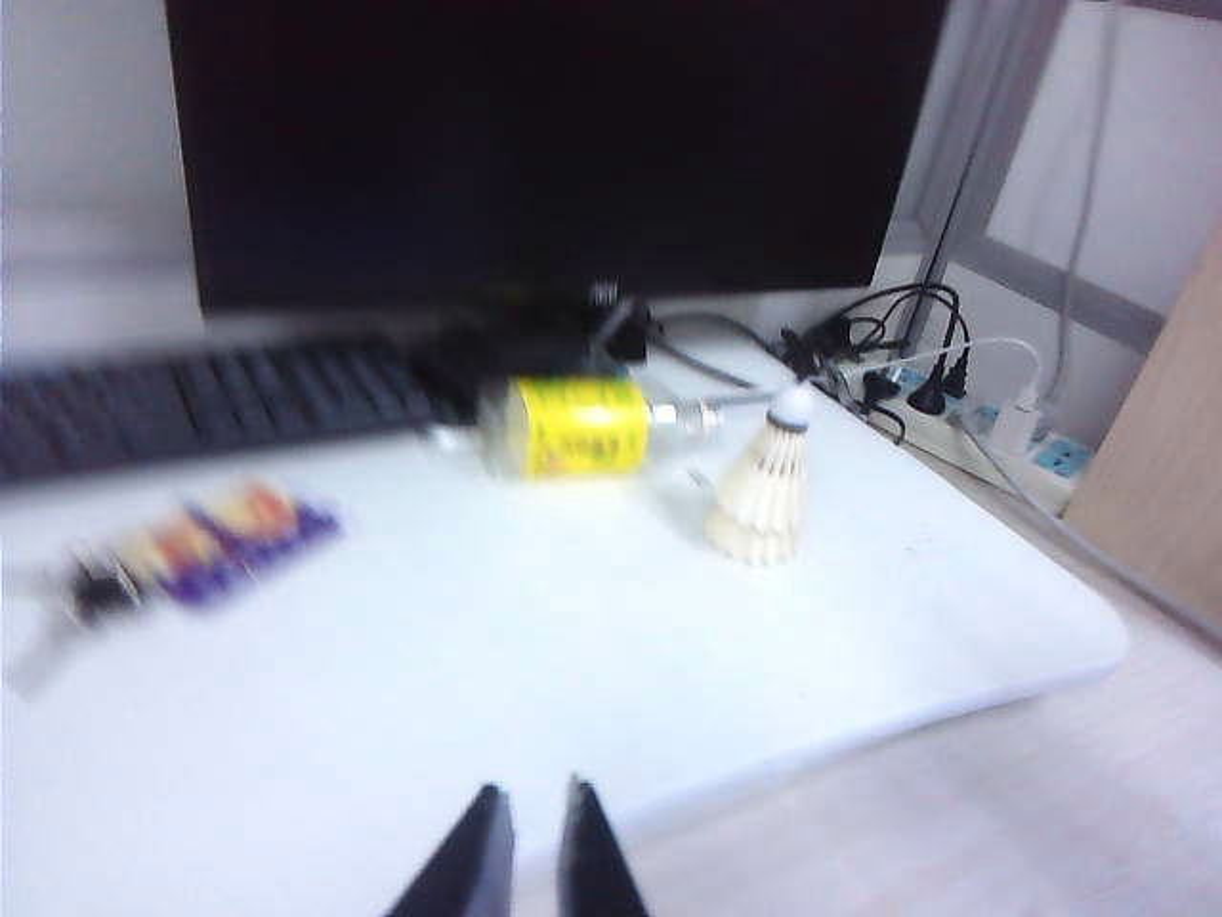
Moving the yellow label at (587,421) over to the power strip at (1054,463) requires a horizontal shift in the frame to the right.
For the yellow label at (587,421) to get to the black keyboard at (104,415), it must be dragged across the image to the left.
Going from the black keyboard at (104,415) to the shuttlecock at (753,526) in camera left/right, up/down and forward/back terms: 15.3 inches to the right, 2.6 inches down and 0.5 inches forward.
